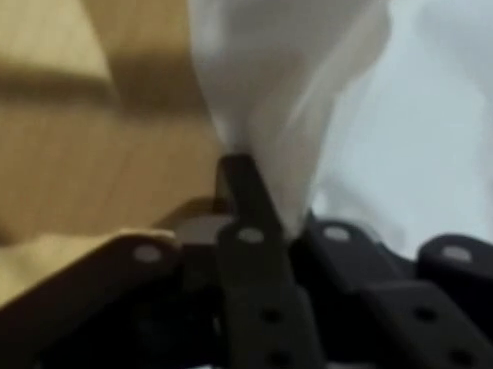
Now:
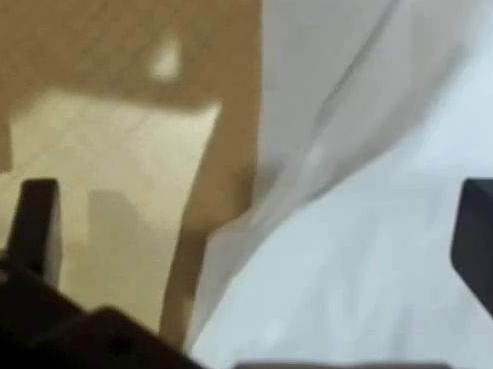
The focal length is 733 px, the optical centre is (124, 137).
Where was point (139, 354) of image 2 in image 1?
on the gripper
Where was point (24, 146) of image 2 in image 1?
out of view
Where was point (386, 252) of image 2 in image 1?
out of view
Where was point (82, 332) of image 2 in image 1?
on the gripper
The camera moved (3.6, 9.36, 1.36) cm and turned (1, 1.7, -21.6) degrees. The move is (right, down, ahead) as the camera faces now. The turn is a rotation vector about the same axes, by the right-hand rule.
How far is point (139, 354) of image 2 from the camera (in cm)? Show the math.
In image 1: it moves with the camera, so can't triangulate
Depth ≈ 9.1 cm
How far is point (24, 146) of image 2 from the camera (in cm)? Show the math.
In image 1: out of view, so can't triangulate
Depth ≈ 18.6 cm
